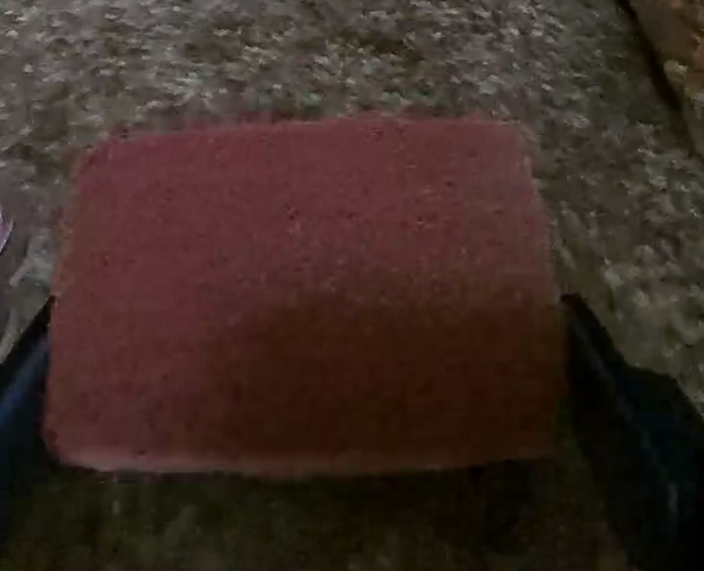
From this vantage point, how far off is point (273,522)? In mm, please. About 108 millimetres
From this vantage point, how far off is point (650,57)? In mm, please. About 161 millimetres
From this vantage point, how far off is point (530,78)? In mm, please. About 154 millimetres
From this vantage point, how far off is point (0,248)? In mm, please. About 119 millimetres
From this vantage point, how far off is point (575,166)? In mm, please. About 144 millimetres
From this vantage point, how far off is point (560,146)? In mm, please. About 146 millimetres
